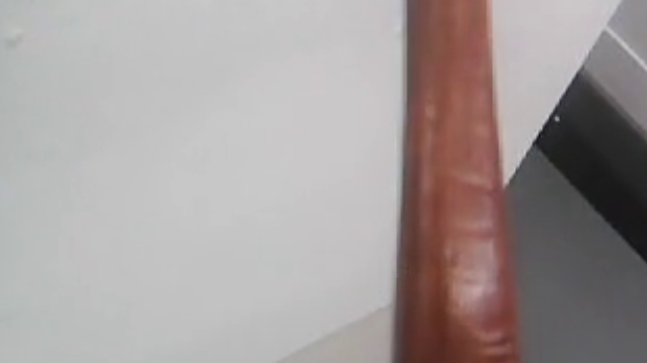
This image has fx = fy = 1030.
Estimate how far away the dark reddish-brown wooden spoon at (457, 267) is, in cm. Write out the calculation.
Physical size ~ 1.3 cm
Endpoints: (399, 267), (510, 267)
Size in pixels = 510 - 399 = 111 px
Distance = focal length * physical size / size in pixels = 1030 * 1.3 / 111 = 12.1 cm
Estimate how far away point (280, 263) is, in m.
0.511
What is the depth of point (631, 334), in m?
1.013
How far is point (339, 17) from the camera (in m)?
0.389
